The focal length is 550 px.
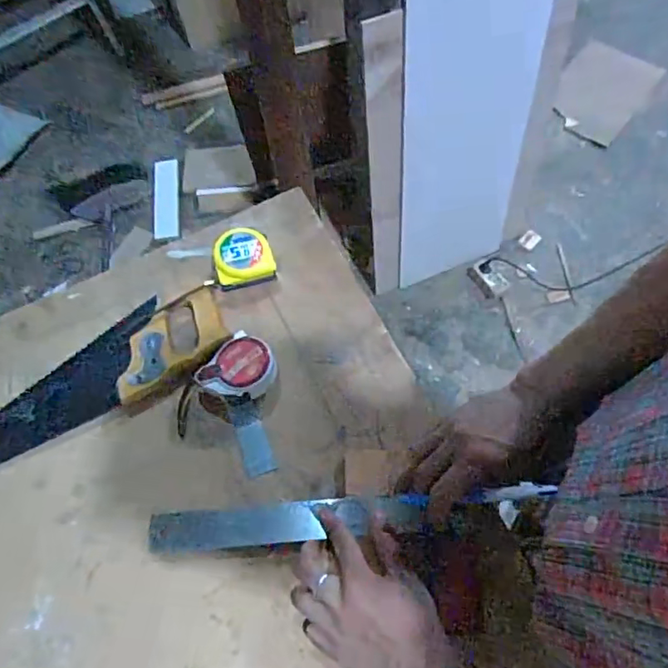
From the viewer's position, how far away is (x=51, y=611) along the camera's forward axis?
518 millimetres

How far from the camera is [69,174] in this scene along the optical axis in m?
1.88

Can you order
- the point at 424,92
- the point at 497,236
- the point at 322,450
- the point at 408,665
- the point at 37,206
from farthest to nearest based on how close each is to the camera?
the point at 37,206, the point at 497,236, the point at 424,92, the point at 322,450, the point at 408,665

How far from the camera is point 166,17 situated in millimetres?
2003

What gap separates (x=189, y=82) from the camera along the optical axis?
1988mm

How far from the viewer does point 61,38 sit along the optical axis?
185.5 cm

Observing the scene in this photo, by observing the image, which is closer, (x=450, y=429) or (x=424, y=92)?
(x=450, y=429)

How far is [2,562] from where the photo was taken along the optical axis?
53.8 cm

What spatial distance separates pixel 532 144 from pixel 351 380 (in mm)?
1418

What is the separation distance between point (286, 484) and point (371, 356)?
166 mm

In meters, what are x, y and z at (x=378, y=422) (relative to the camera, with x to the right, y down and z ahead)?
(0.046, 0.092, 0.572)

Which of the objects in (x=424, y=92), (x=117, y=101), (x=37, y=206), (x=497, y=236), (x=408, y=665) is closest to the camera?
(x=408, y=665)

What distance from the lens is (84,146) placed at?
1912 millimetres

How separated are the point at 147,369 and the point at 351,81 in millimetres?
1008

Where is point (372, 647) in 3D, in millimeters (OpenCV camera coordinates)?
(31, 255, 445)

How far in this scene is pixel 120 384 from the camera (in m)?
0.58

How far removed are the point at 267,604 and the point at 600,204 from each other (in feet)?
5.09

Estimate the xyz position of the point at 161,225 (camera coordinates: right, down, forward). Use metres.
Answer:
(-0.537, -0.338, 1.708)

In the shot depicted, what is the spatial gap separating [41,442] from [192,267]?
0.849ft

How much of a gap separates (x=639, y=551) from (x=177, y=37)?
2280 mm

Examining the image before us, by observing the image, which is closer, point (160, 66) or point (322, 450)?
point (322, 450)

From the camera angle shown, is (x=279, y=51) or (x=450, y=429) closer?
(x=450, y=429)

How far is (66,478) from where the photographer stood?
0.57 m
